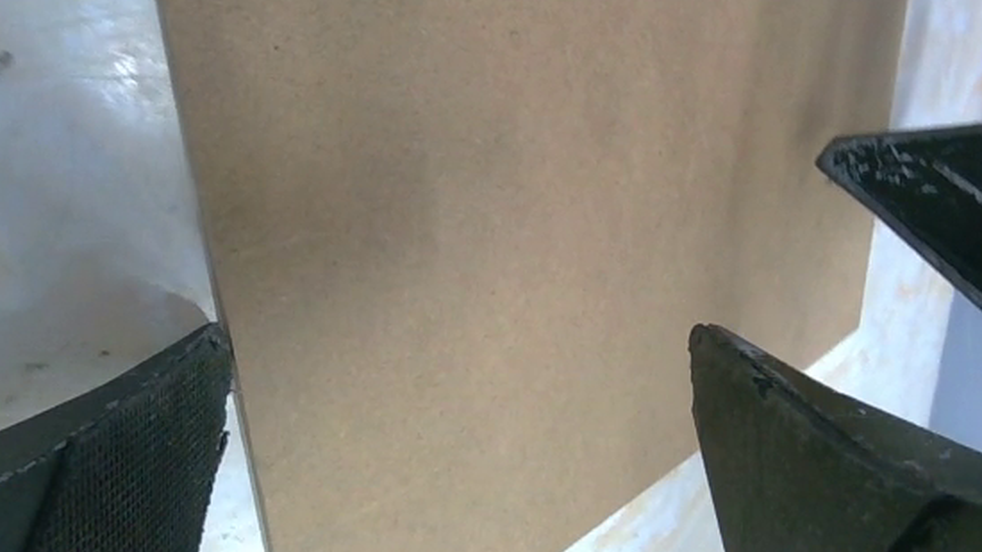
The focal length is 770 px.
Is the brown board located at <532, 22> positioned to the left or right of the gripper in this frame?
Right
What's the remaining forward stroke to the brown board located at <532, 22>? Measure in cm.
Roughly 7.7 cm
